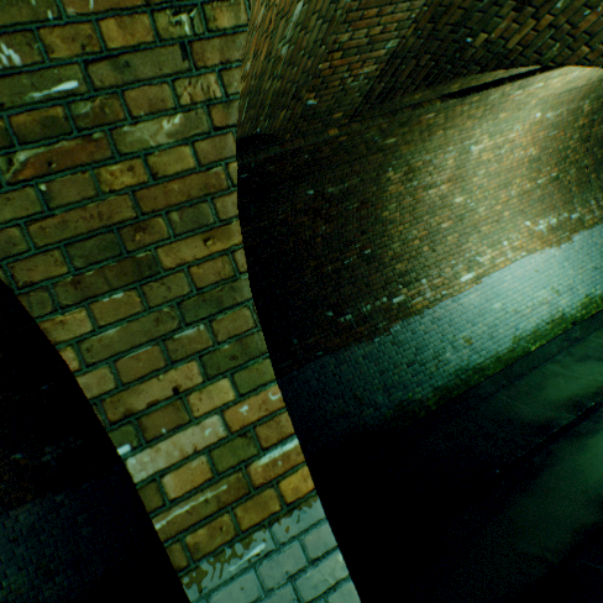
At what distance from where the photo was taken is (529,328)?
325 inches

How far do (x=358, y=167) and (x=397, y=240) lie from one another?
1875 millimetres

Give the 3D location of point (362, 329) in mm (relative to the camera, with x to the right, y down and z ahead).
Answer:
(1032, 481, 7082)

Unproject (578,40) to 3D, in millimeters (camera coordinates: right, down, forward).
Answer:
(2389, -2279, 3630)

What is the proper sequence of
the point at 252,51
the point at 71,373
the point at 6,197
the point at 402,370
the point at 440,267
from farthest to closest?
the point at 440,267
the point at 402,370
the point at 71,373
the point at 252,51
the point at 6,197

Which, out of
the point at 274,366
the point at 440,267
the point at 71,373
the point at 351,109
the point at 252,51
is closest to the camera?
the point at 252,51

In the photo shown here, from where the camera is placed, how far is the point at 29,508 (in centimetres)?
498

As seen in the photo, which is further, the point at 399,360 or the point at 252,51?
the point at 399,360

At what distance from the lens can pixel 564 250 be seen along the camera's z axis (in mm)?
8996

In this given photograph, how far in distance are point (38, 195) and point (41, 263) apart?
7.6 inches

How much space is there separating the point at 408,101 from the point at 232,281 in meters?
4.50

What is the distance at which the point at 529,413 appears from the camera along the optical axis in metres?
6.78

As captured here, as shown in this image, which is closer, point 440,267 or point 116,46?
point 116,46

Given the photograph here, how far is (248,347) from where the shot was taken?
1305 mm

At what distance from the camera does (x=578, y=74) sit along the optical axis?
264 inches

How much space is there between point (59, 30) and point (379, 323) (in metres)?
6.63

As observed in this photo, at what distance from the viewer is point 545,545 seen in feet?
13.7

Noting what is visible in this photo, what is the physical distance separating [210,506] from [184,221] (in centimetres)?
88

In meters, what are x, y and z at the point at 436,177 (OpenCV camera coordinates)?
(2.39, -2.24, 7.31)

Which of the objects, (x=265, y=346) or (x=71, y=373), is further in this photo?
(x=71, y=373)

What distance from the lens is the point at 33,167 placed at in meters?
1.04

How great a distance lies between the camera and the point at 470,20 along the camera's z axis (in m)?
3.55

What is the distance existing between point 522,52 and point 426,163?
3094 mm
